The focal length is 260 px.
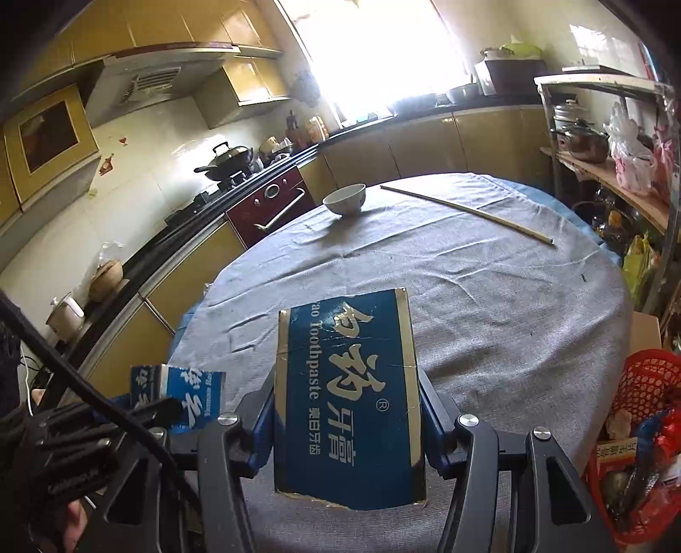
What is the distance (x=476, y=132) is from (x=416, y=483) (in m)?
1.61

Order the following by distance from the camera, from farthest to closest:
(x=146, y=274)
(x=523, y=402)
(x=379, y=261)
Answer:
(x=146, y=274) → (x=379, y=261) → (x=523, y=402)

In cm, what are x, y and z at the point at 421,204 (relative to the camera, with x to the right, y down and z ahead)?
(17.0, -21.2, 53.9)

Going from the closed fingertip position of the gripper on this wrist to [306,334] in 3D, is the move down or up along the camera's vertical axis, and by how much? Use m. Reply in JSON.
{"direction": "up", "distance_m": 0.022}

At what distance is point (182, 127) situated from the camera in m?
1.12

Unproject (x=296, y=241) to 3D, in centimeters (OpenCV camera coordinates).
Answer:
(-12.2, -14.8, 64.6)

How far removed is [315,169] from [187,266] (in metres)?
1.04

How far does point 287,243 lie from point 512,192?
21.99 inches

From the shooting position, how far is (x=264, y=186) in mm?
1010

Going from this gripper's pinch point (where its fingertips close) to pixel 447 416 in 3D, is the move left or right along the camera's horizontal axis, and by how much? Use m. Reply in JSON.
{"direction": "right", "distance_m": 0.035}

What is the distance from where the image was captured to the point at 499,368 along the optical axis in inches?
8.16

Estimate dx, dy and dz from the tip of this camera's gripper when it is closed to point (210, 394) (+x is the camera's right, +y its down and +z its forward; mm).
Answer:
(-103, 35, 42)

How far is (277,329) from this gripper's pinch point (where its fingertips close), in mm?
284

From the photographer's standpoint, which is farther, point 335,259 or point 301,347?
point 335,259

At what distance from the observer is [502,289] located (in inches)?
10.85

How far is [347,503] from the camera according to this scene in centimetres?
7.0

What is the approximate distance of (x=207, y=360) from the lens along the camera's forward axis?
405 mm

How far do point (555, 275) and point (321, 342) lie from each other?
1.032 ft

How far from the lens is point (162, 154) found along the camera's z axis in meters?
1.03

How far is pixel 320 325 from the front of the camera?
10.5 centimetres

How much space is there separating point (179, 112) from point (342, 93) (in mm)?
1270

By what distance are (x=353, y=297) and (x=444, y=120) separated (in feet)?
5.08

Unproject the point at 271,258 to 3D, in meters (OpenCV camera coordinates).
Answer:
(-0.182, -0.102, 0.628)

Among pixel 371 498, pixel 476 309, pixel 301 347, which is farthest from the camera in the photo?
pixel 476 309

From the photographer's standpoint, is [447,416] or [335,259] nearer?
[447,416]

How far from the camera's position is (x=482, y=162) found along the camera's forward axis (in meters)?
1.22

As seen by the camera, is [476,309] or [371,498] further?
[476,309]
